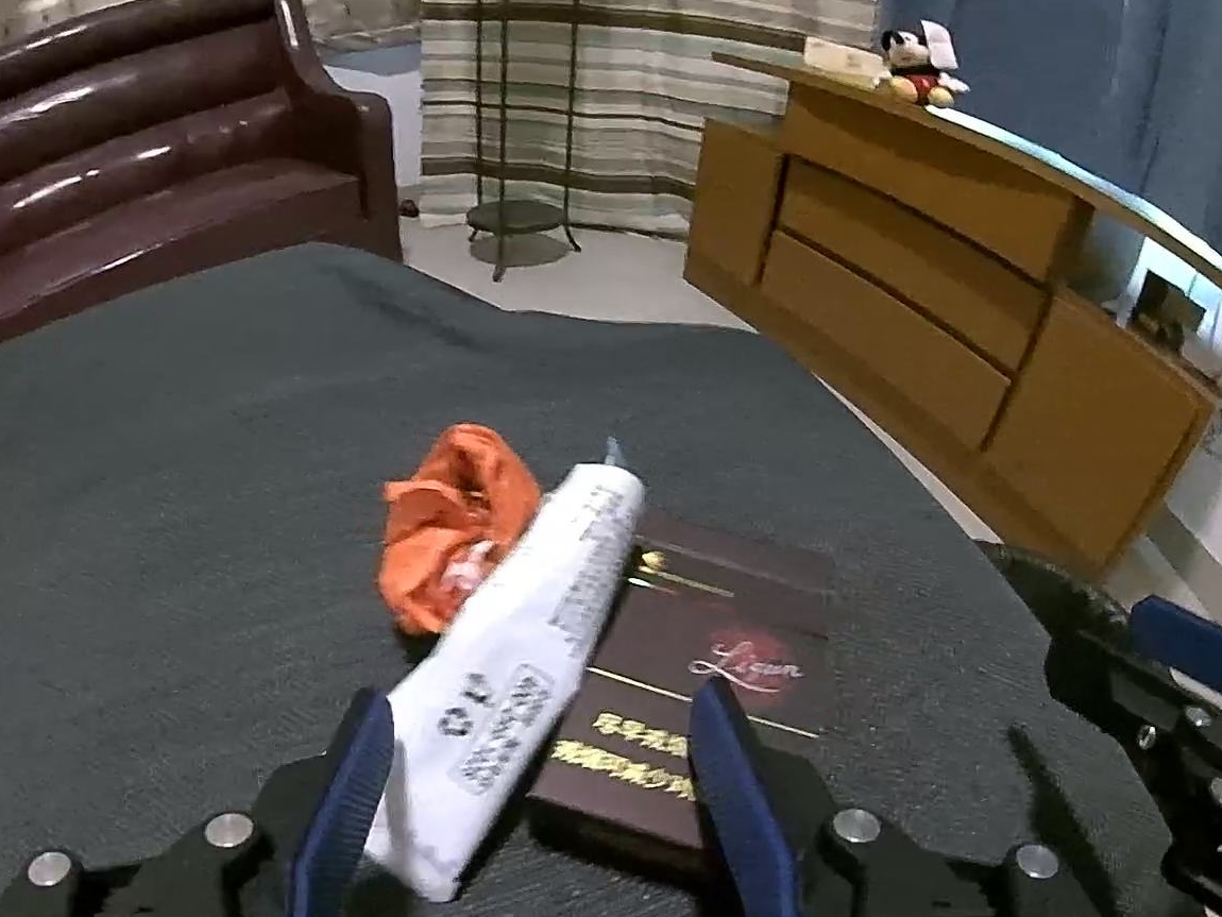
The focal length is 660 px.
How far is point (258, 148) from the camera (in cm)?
140.0
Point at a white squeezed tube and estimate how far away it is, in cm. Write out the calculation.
Position in the image: (521, 664)
Opposite edges: (447, 628), (571, 703)
Apparent size = √((571 - 447)² + (703 - 628)²) = 145 px
True size ≈ 2.8 cm
Depth = focal length × true size / apparent size = 660 × 2.8 / 145 = 12.7 cm
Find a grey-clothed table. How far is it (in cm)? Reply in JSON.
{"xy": [53, 590], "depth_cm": 16.4}
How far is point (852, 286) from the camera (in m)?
1.13
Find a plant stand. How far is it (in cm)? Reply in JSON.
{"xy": [516, 217], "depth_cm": 160.3}
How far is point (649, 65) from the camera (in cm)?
144.5
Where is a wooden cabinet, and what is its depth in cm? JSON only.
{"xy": [956, 324], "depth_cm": 94.1}
